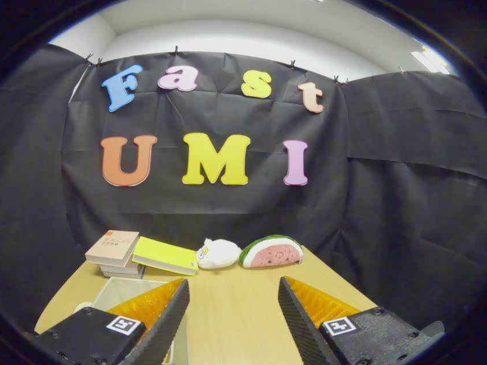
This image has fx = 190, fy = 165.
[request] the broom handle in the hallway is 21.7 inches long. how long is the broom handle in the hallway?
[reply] 21.7 inches
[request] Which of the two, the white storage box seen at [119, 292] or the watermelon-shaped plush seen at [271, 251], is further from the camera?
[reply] The watermelon-shaped plush
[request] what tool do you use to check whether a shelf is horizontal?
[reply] a spirit level
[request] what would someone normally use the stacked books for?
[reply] they're normally used for reading.
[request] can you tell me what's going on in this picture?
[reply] a two-fingered gripper is held over a wooden table with books, soft-looking toys and a pale bin, in front of a black cloth with colourful letters on it.
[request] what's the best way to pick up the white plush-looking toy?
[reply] gently, around its middle
